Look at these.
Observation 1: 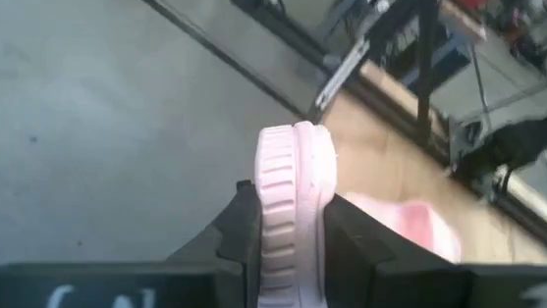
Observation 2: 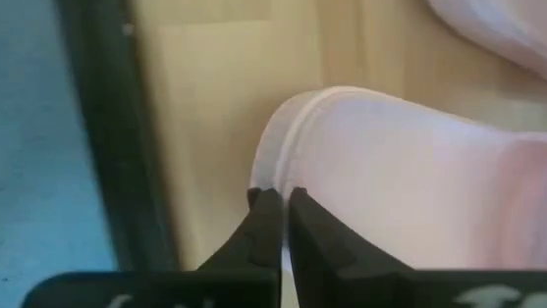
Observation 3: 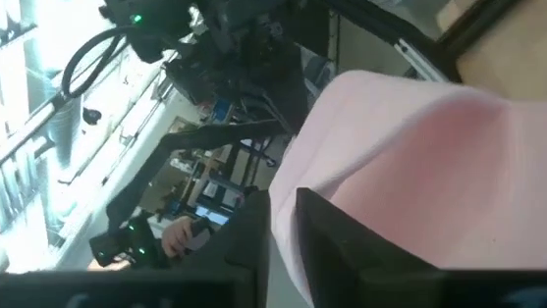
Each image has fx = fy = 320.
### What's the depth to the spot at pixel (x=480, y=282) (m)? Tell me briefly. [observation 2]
Somewhere near 0.04 m.

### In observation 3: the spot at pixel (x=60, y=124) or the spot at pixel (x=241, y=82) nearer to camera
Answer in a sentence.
The spot at pixel (x=241, y=82) is closest.

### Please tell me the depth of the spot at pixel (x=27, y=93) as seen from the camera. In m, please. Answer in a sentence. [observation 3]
I'd estimate 2.45 m.

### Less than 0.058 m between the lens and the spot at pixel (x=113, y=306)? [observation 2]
yes

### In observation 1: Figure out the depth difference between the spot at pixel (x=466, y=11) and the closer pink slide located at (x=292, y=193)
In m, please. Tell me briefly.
Something like 1.69 m.

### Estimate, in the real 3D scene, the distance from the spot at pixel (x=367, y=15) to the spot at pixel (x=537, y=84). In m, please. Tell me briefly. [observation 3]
approx 0.27 m

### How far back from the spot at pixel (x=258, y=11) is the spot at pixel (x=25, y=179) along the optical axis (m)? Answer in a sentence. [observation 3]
It's 2.70 m deeper.

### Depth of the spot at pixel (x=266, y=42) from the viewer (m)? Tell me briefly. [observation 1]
Approximately 2.13 m.

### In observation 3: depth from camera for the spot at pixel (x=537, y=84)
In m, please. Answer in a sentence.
The depth is 0.42 m.

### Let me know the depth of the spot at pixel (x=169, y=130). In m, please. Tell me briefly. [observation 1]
Close to 1.40 m.

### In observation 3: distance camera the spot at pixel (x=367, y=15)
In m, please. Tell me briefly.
0.56 m.

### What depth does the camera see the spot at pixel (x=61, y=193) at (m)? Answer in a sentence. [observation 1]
It's about 1.04 m away.

